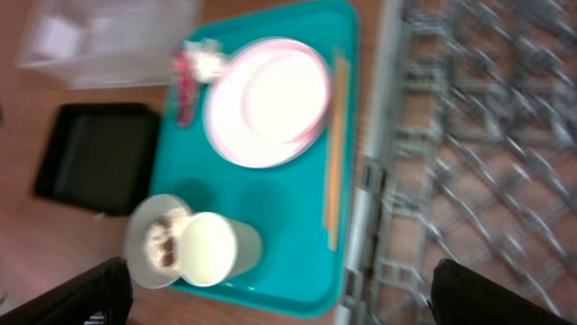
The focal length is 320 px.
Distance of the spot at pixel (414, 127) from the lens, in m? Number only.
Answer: 0.350
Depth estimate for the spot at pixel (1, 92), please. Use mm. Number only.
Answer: 797
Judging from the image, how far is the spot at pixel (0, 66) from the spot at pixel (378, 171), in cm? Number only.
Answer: 98.6
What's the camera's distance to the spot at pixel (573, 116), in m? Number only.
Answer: 0.290
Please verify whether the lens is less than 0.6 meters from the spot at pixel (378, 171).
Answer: Yes.
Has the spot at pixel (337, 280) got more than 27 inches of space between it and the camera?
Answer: No.
